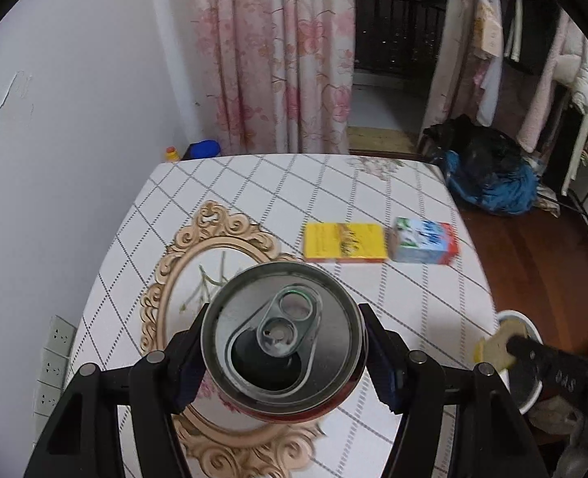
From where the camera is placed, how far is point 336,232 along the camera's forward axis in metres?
0.31

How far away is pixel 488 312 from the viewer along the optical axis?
0.782 feet

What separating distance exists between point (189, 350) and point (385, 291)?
242mm

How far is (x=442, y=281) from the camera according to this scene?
10.73 inches

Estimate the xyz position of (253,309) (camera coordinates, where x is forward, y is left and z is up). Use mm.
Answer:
(85, 14, -25)

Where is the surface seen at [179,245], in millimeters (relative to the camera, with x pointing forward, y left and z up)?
(317, 156, -8)

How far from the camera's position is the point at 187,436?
0.564 ft

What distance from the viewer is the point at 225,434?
0.18 m

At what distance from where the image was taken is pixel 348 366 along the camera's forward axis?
0.237 feet

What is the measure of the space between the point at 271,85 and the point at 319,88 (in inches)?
7.40

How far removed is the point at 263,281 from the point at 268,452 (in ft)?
0.64

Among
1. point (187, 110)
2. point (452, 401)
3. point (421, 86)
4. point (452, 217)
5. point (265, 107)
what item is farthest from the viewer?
point (421, 86)

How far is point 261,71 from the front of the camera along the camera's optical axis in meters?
0.70

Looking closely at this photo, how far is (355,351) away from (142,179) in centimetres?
92.4

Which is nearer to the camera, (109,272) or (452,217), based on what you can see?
(109,272)

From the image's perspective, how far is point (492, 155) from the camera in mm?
755

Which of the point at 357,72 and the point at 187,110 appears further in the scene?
the point at 357,72

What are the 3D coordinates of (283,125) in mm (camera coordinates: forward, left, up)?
(922, 37, 451)

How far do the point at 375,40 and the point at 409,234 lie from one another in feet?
8.09

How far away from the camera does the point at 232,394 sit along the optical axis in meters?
0.07

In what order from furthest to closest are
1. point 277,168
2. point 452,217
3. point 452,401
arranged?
point 277,168
point 452,217
point 452,401

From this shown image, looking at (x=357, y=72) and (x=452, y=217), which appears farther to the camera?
(x=357, y=72)

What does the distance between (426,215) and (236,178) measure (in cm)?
30.8
